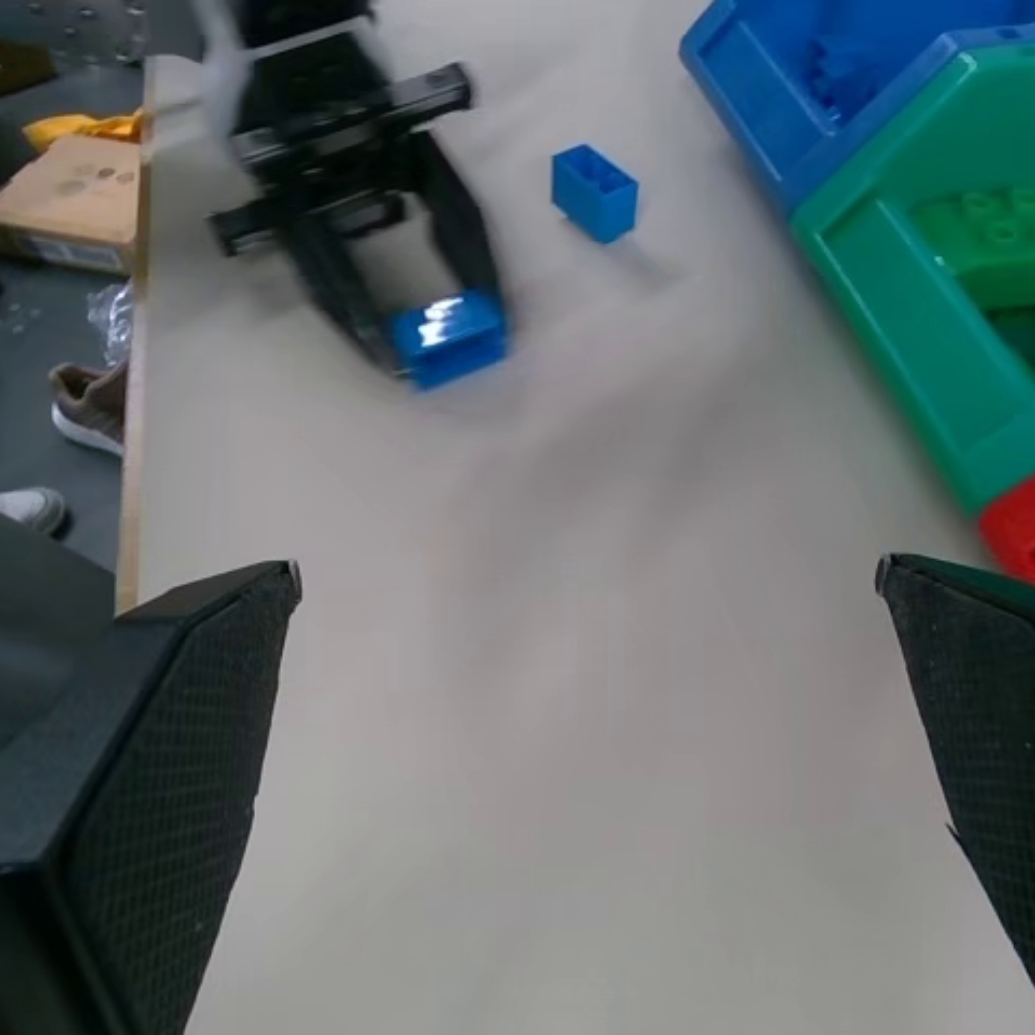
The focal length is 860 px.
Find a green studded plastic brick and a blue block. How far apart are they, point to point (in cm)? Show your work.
Green studded plastic brick: pixel (1008, 246), depth ≈ 24.8 cm
Blue block: pixel (591, 188), depth ≈ 30.4 cm
Difference across the image ≈ 12.5 cm
Depth difference = 30.4 − 24.8 = 5.6 cm
Distance = √(difference across the image² + depth difference²) = √(12.5² + 5.6²) = 13.7 cm
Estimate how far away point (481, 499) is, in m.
0.252
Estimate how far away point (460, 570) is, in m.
0.237
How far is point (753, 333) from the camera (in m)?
0.293
